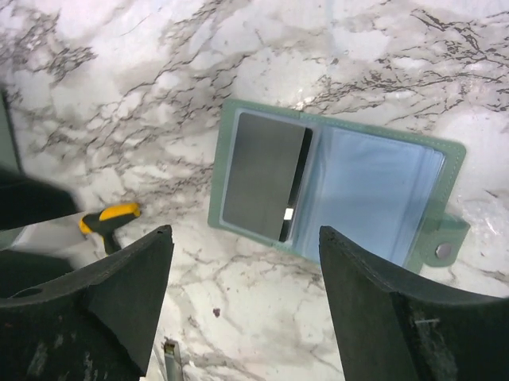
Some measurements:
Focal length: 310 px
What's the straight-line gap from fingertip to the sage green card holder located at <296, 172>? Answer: 80 mm.
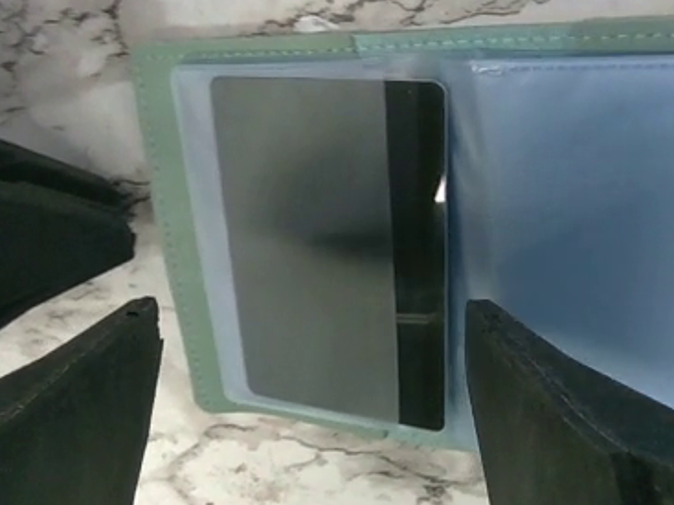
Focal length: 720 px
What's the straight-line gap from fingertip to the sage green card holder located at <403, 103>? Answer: 48 mm.
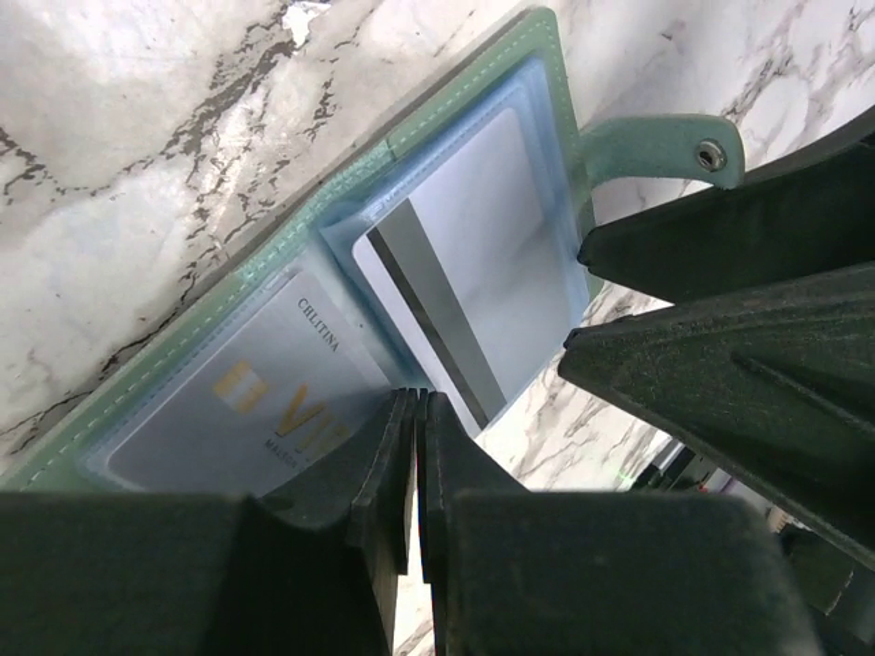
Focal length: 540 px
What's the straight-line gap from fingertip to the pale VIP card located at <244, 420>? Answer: 48 mm.
